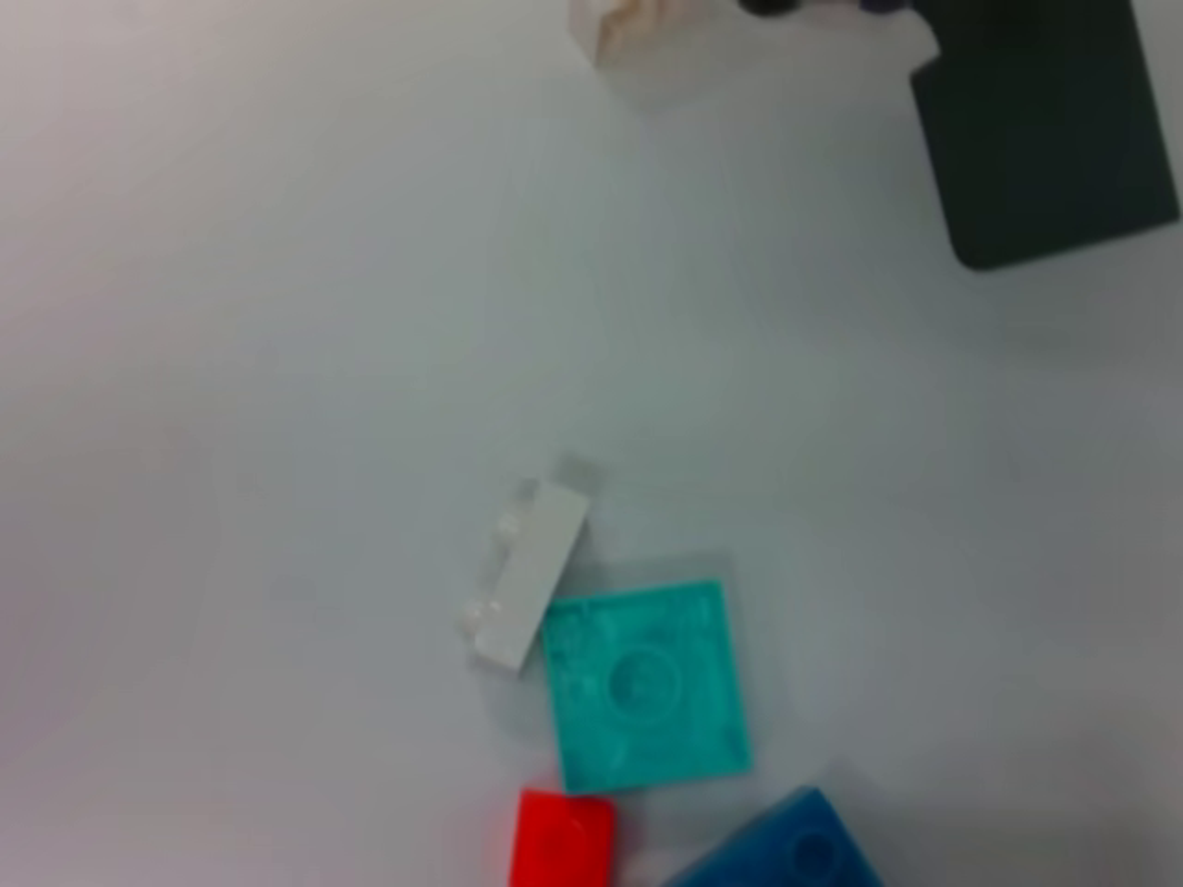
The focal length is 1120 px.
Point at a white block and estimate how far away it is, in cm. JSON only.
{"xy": [503, 623], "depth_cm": 18.5}
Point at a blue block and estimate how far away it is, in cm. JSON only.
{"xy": [799, 845], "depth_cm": 18.3}
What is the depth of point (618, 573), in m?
0.201
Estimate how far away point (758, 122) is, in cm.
22.6
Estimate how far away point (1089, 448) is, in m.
0.214
